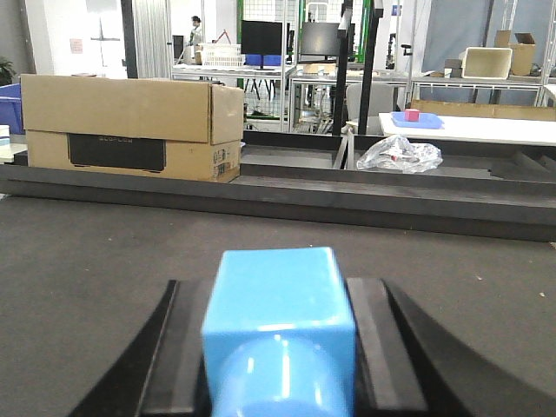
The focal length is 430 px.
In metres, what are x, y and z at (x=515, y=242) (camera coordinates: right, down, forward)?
(0.472, 0.097, 0.858)

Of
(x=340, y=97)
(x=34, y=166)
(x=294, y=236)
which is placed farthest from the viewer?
(x=340, y=97)

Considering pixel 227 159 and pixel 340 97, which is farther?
pixel 340 97

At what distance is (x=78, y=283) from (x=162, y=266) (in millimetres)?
132

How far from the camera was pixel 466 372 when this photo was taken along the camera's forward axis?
75 mm

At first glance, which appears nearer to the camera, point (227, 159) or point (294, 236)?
point (294, 236)

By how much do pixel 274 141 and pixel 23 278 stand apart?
1.196 meters

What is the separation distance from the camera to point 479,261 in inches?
30.86

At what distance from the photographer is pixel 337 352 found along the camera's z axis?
8.3cm

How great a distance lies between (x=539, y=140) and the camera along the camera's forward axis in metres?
1.776

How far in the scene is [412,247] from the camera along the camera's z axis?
0.831 m

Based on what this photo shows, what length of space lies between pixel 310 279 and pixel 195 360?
0.102ft

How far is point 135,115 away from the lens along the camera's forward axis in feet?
3.120

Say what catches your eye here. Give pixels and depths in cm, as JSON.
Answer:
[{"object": "blue block", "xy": [278, 305], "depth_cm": 9.1}]

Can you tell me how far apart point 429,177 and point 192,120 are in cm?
58.7

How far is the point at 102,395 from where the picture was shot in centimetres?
7.8

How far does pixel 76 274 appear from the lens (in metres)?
0.722

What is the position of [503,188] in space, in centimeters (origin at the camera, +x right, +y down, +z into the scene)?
(54.4, -1.4, 104.1)
